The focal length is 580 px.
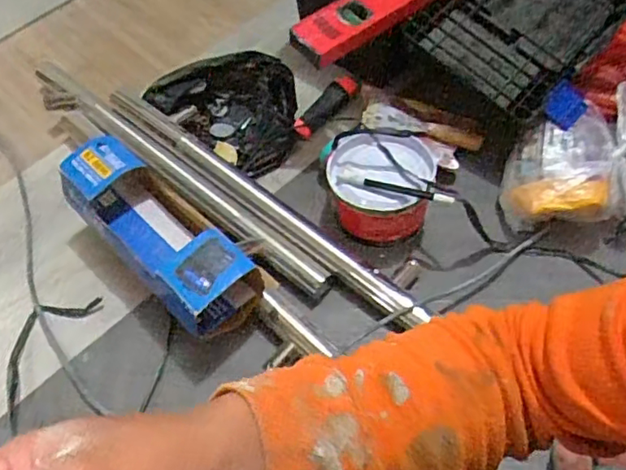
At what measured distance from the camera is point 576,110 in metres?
0.754

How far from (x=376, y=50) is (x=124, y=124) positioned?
1.247 feet

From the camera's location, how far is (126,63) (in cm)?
99.0

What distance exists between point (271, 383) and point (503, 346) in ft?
0.481

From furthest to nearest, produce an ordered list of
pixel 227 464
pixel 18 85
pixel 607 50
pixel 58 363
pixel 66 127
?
pixel 18 85
pixel 66 127
pixel 607 50
pixel 58 363
pixel 227 464

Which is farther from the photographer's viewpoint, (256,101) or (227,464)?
(256,101)

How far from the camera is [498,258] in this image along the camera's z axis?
2.346ft

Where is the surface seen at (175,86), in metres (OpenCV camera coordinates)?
(-0.210, -0.226, 0.877)

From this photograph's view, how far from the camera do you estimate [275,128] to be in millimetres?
834

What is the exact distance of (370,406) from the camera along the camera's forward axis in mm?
267

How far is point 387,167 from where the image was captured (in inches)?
28.32

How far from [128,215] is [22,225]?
0.184m

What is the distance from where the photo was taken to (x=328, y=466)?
24.4 cm

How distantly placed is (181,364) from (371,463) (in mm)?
462

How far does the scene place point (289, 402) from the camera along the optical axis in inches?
9.56

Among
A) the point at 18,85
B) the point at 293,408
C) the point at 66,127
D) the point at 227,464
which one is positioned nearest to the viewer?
the point at 227,464

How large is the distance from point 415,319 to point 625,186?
0.303 m

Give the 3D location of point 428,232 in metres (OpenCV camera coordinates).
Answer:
(0.159, -0.003, 0.792)

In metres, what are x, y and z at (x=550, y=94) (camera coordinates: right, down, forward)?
(0.311, -0.184, 0.755)

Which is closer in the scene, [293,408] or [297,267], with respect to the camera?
[293,408]

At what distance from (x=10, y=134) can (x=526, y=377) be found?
88.9cm

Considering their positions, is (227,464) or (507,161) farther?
(507,161)

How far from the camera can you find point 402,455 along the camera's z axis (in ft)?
0.896
